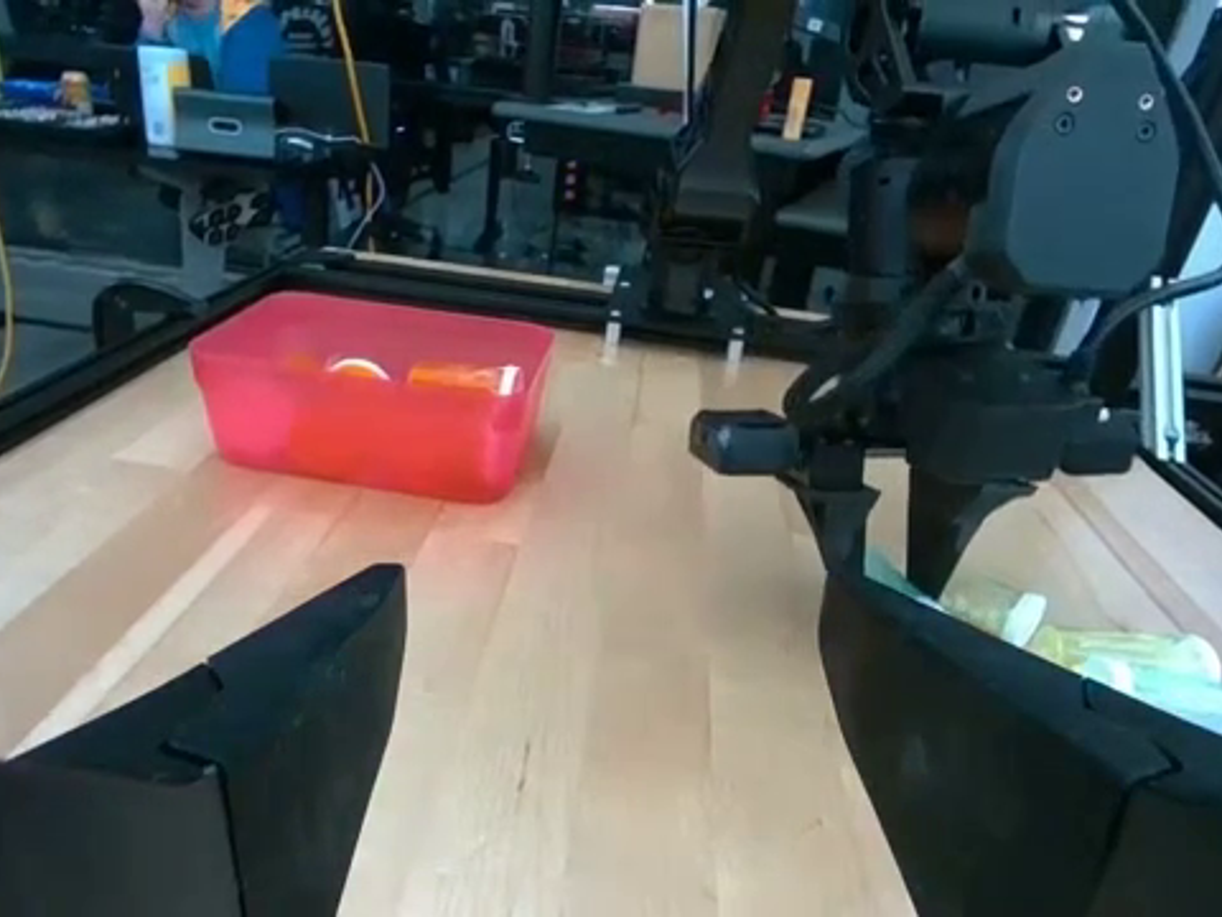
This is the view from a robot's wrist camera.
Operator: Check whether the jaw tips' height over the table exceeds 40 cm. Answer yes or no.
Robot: No
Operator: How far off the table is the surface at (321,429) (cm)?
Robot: 3.1 cm
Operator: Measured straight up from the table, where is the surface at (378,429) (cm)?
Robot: 3.7 cm
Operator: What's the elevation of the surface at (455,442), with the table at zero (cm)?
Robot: 3.7 cm
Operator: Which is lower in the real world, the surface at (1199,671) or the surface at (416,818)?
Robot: The surface at (416,818)
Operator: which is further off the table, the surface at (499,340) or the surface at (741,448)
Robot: The surface at (741,448)
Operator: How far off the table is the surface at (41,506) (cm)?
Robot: 0.0 cm
